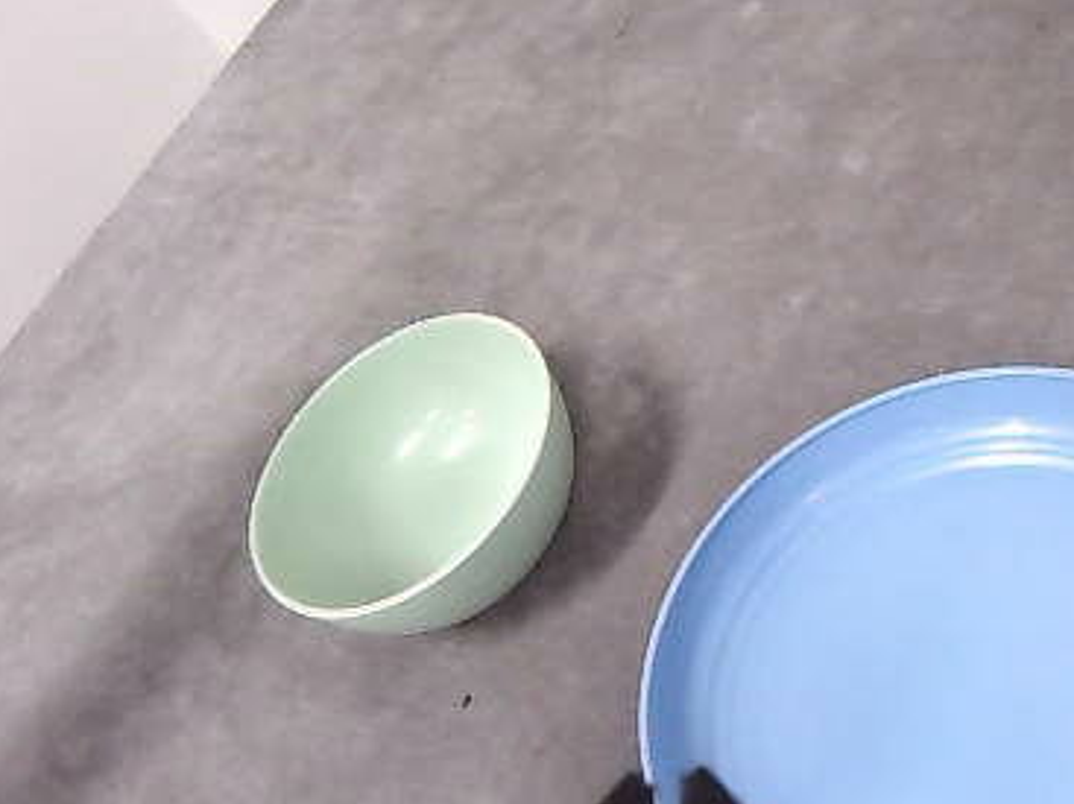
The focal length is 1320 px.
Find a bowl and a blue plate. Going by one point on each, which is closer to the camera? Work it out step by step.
Bowl: pixel (414, 489), depth ≈ 56.7 cm
Blue plate: pixel (993, 647), depth ≈ 39.8 cm
Comparison: 39.8 < 56.7
Answer: blue plate
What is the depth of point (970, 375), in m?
0.427
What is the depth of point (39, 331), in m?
0.804
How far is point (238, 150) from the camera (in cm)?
81.0
